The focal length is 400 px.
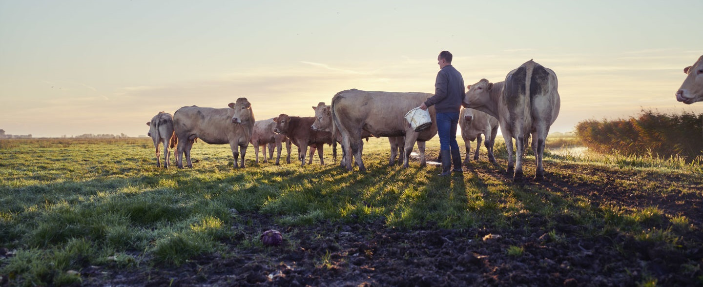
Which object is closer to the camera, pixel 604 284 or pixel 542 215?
pixel 604 284

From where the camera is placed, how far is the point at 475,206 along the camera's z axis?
5598 millimetres

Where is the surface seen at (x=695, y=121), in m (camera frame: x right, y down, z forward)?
(14.92, -0.94, 17.34)

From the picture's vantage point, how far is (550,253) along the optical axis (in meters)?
3.82

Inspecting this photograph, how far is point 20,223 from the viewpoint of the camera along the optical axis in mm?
5289

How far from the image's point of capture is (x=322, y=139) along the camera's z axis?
16.9 meters

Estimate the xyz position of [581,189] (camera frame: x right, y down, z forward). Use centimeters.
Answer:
(409, 82, 710)

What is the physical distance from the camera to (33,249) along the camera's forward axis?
165 inches

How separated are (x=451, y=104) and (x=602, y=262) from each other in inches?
229

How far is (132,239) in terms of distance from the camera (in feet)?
15.2

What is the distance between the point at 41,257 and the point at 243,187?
14.6 feet

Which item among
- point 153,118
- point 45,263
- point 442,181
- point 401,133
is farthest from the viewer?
point 153,118

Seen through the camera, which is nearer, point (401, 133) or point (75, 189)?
point (75, 189)

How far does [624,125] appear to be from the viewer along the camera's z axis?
21547 millimetres

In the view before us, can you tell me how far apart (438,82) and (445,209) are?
13.4 feet

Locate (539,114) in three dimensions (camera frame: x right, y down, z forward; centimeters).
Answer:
(385, -59, 819)

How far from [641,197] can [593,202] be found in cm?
115

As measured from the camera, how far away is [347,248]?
4355 mm

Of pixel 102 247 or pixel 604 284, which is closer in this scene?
pixel 604 284

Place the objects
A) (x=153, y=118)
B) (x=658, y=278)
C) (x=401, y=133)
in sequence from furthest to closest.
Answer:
(x=153, y=118)
(x=401, y=133)
(x=658, y=278)

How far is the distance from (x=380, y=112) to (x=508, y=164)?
379cm

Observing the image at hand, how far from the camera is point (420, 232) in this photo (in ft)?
15.5

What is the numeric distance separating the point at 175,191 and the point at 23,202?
96.9 inches
